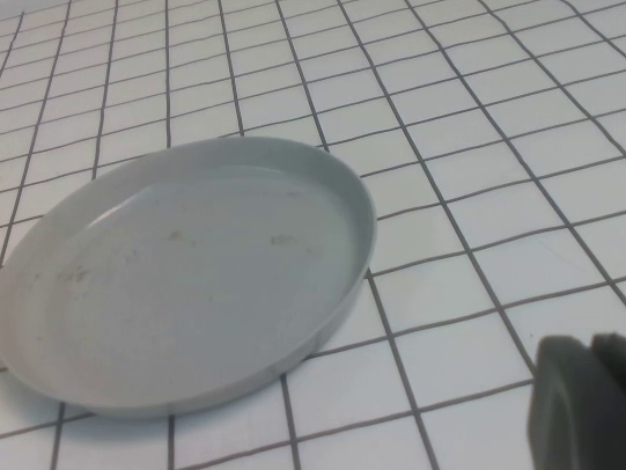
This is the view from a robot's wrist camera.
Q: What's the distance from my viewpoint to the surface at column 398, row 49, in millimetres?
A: Approximately 505 millimetres.
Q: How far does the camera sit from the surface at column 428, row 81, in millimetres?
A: Its depth is about 462 millimetres.
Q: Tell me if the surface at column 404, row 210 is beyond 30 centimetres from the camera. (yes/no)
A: yes
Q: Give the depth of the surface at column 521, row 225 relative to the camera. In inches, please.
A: Roughly 13.4 inches from the viewpoint.
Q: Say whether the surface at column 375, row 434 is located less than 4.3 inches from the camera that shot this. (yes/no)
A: no
